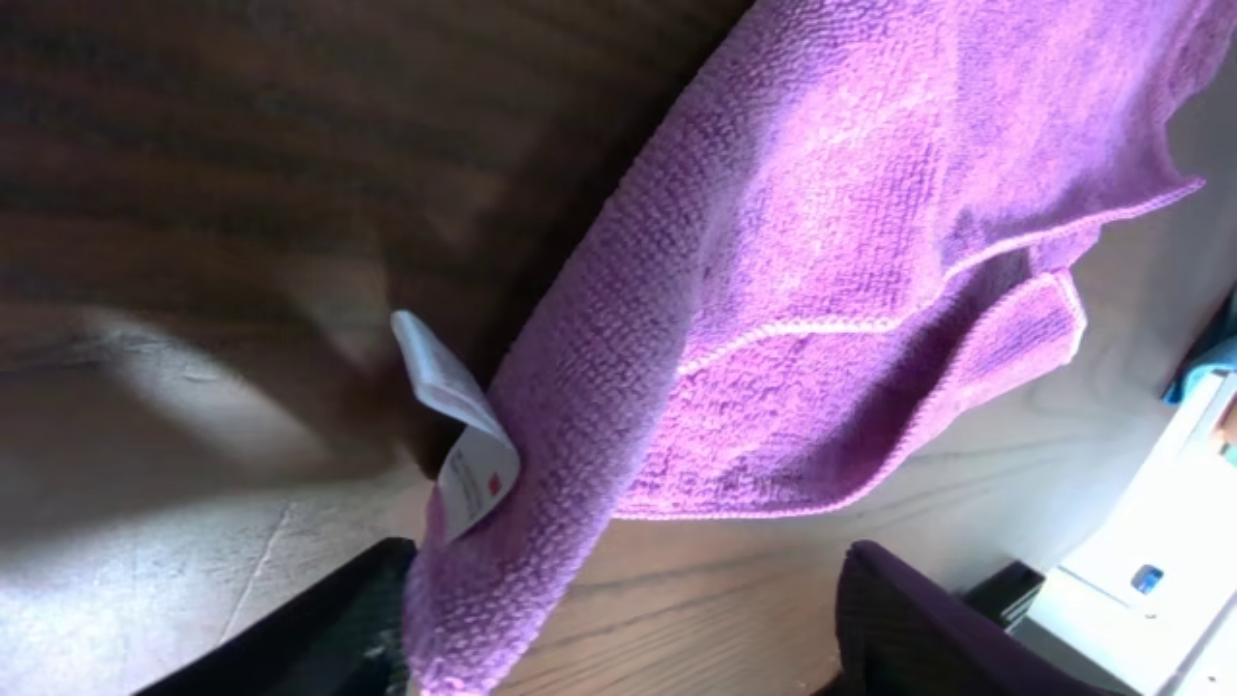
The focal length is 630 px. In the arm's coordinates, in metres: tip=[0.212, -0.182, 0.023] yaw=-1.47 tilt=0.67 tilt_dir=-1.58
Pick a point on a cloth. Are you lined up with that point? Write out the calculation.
Cloth: pixel (808, 292)
Going straight down, the gripper lands at: (503, 451)
Error right in the image ~ 0.064 m
Error up in the image ~ 0.023 m
Image right, in the arm's axes = (cos(yaw), sin(yaw)) = (cos(-1.47), sin(-1.47)) = (0.101, -0.995)
Image up, in the arm's axes = (-sin(yaw), cos(yaw)) = (0.995, 0.101)
Move = error right * image right + error up * image up = 0.064 * (0.101, -0.995) + 0.023 * (0.995, 0.101) = (0.029, -0.061) m
Goal = tip + move = (0.212, -0.182) + (0.029, -0.061) = (0.241, -0.243) m
Distance to move = sqrt(0.029**2 + (-0.061)**2) = 0.068 m
Lined up (within 0.02 m)? 0.068 >= 0.02, so no
